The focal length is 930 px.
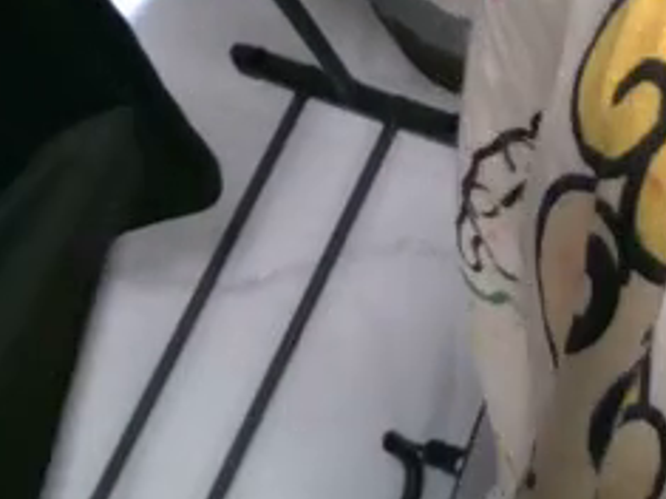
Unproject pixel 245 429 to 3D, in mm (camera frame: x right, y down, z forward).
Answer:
(-104, 218, 1158)

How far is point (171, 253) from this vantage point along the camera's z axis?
4.145ft

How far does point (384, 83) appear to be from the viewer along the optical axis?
1240 millimetres

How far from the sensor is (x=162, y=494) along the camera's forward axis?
116.7cm

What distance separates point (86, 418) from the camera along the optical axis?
122.2 centimetres

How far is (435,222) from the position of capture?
3.848 ft

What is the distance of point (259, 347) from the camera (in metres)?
1.19

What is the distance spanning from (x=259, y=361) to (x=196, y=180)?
1.299 feet

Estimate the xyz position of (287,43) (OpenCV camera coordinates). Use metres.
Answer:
(-0.063, -0.296, 1.308)

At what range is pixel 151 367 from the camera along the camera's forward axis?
1222 mm

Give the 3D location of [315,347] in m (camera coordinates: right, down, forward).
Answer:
(-0.018, 0.120, 1.167)

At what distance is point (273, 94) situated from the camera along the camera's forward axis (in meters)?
1.30

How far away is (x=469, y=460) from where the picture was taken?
83.4 centimetres
